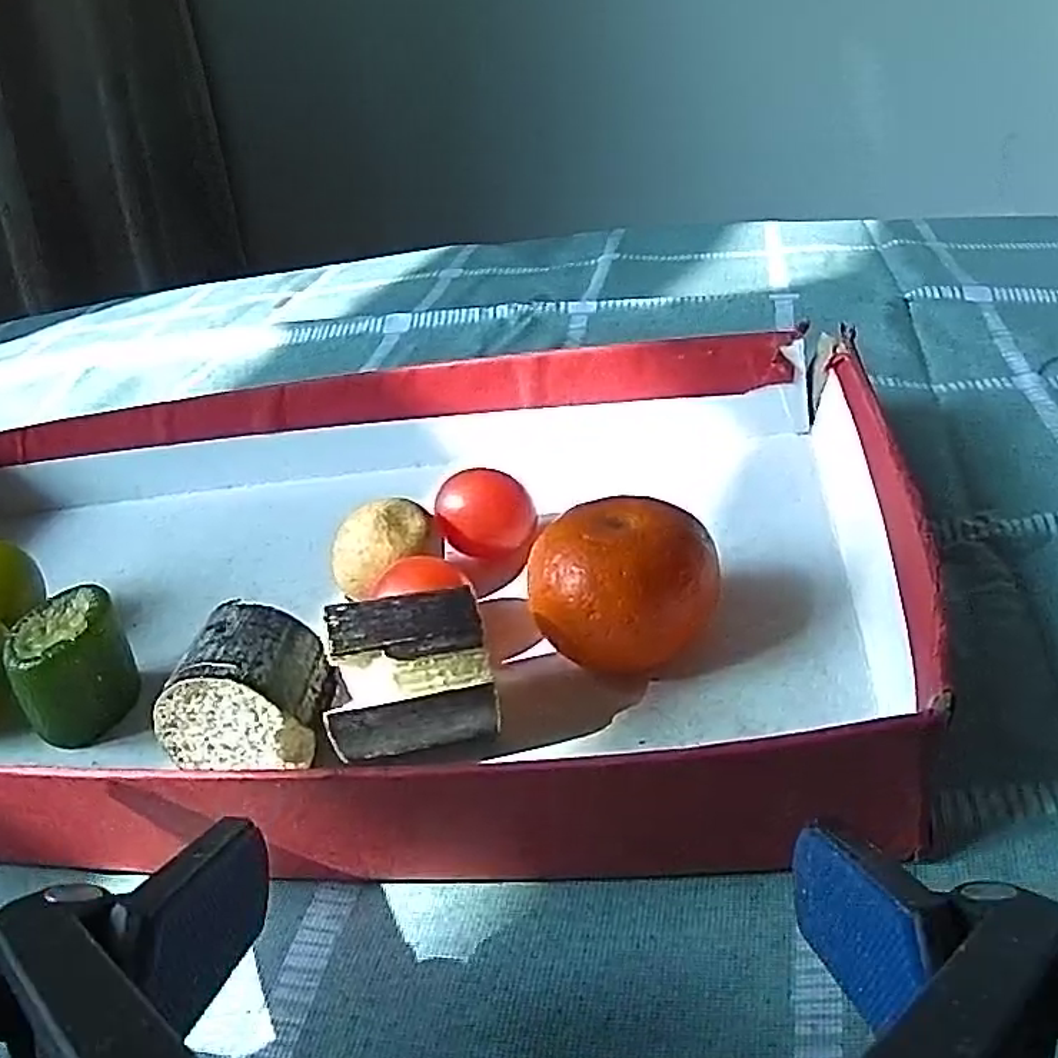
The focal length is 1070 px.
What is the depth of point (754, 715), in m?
0.227
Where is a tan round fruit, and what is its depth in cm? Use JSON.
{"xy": [381, 534], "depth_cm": 27.2}
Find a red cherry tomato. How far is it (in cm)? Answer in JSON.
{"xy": [483, 508], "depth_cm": 28.5}
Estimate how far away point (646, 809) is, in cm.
17.8
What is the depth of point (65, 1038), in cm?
6.6
